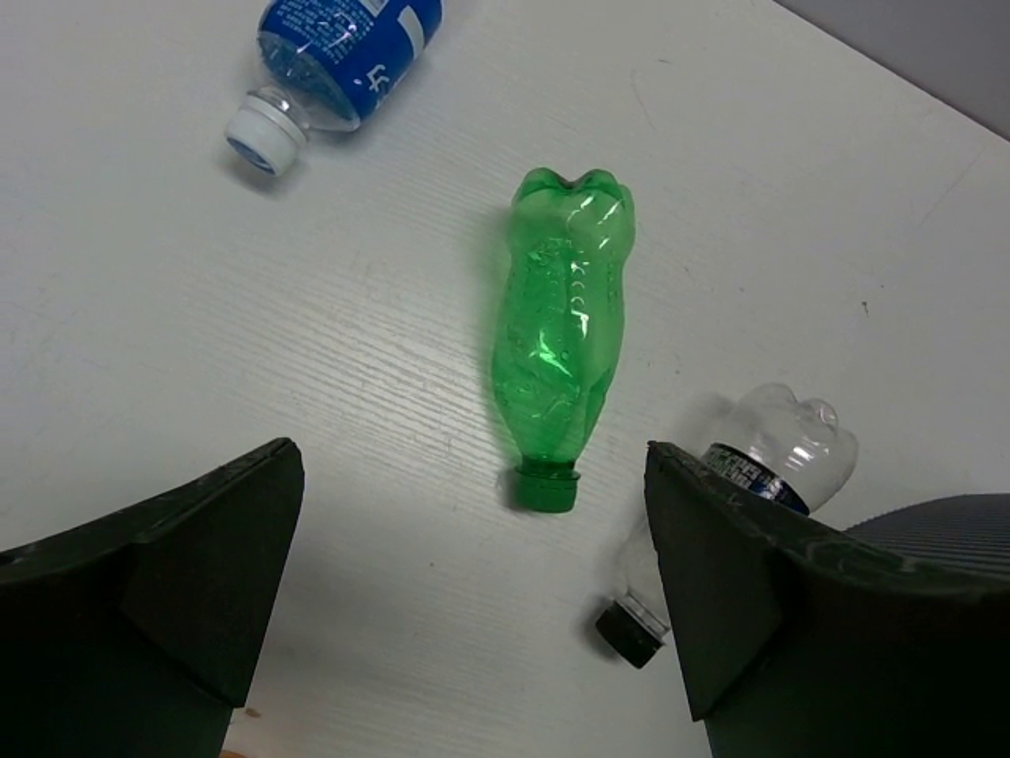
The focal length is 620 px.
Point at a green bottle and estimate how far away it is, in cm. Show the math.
Pixel: (570, 228)
Edges: (537, 510), (578, 181)
Span in the image = sqrt((578 - 537)**2 + (510 - 181)**2) = 332 px
Physical span ~ 15.2 cm
Distance from the camera = focal length * physical span / span in the image = 620 * 15.2 / 332 = 28.4 cm
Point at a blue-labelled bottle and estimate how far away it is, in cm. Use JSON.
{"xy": [335, 56], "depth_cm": 26.5}
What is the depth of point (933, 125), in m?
0.414
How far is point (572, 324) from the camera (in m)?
0.279
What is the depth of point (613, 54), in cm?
36.2
